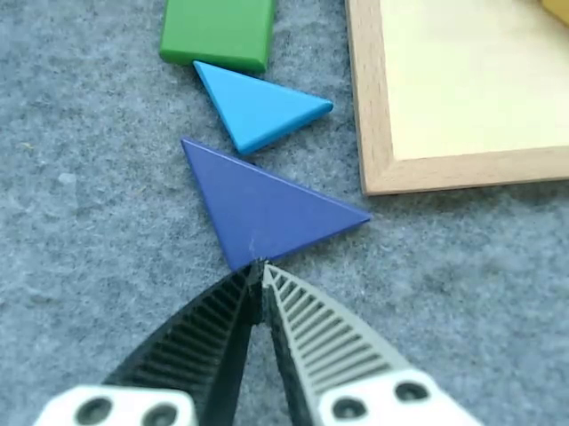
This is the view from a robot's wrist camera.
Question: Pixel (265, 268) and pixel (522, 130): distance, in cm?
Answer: About 9.2 centimeters

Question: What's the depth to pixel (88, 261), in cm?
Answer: About 13.5 centimeters

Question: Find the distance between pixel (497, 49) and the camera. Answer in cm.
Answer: About 12.9 centimeters

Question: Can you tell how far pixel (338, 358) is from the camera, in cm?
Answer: About 8.4 centimeters

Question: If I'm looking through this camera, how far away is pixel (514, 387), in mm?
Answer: About 125 millimeters

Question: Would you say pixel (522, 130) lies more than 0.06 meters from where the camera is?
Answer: Yes

